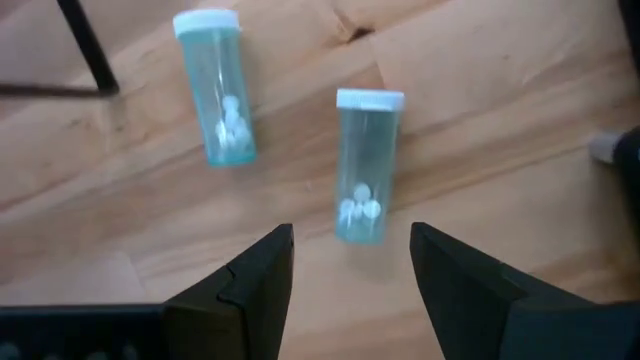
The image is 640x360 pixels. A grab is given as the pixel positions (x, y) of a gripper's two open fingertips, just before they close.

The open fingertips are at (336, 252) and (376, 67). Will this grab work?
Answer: Yes

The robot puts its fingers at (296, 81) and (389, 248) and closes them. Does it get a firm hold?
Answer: No

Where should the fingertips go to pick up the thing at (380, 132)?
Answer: [[337, 250], [407, 74]]

